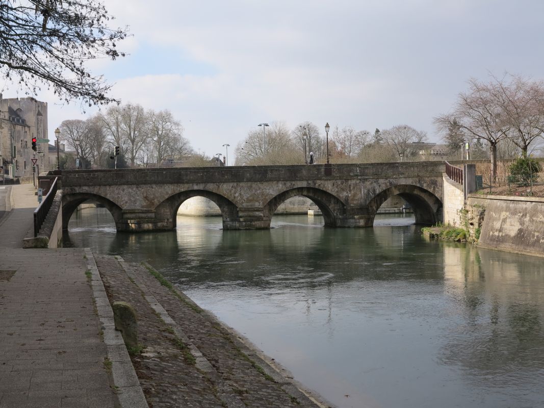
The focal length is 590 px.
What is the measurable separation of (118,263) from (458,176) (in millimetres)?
21065

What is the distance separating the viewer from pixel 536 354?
10070 mm

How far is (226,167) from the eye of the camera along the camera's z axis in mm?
34438

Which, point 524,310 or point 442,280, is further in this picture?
point 442,280

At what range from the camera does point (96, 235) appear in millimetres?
33625

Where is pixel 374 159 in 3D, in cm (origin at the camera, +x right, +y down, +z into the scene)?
(1174, -511, 6769)

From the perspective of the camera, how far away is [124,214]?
3378 centimetres

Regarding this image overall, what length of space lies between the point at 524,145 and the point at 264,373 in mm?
27359

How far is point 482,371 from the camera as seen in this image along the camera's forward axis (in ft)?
30.5

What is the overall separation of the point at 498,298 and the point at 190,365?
32.0 feet

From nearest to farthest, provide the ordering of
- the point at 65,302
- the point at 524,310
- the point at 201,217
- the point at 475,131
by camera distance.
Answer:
the point at 65,302
the point at 524,310
the point at 475,131
the point at 201,217

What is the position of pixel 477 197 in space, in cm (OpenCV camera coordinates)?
(960, -30, 2753)

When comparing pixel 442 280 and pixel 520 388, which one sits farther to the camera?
pixel 442 280

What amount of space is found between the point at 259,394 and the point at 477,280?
39.2ft

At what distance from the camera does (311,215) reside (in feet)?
156

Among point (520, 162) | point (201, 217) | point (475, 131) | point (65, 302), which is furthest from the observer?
point (201, 217)

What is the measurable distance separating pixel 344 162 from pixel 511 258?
37.0 m

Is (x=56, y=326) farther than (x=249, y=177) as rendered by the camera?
No

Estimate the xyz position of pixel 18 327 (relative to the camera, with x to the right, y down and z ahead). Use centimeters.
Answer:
(-338, 164, 788)

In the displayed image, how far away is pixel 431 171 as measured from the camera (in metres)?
35.1

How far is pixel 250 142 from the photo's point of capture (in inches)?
3044

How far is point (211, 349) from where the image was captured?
9.36 metres

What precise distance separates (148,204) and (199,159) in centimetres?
3374
